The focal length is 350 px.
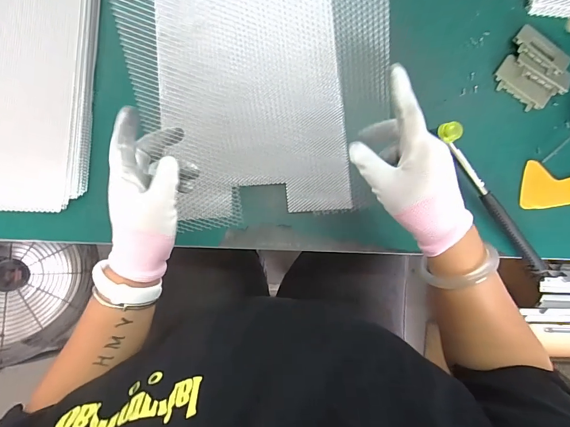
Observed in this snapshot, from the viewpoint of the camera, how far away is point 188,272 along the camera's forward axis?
1.950ft

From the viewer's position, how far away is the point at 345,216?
19.06 inches

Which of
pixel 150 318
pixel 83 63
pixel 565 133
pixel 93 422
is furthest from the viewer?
pixel 565 133

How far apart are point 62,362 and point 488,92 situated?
2.110ft

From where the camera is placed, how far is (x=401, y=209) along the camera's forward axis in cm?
33.9

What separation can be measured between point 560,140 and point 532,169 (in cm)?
6.1

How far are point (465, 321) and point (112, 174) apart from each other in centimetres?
38.8

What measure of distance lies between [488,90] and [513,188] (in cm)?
14.9

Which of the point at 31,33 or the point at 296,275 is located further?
the point at 296,275

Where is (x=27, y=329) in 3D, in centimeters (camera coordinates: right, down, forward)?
(-66.1, 29.8, 90.1)

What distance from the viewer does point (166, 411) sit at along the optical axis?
0.786 feet

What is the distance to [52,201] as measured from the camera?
441 millimetres

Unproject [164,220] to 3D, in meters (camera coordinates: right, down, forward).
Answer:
(-0.117, 0.006, 0.339)

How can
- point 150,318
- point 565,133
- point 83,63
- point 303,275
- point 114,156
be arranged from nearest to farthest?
point 114,156, point 150,318, point 83,63, point 565,133, point 303,275

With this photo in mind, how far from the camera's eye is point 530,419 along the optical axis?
0.824 feet

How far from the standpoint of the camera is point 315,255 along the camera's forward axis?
0.674 m

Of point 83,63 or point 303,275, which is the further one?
point 303,275

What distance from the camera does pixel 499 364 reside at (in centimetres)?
36.0

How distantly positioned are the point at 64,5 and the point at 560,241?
96.8cm

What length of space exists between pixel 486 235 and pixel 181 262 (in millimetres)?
479

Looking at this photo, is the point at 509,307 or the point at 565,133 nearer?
the point at 509,307

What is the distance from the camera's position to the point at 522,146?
51.6 cm

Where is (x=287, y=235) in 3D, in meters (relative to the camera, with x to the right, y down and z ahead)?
(0.003, 0.030, 0.477)
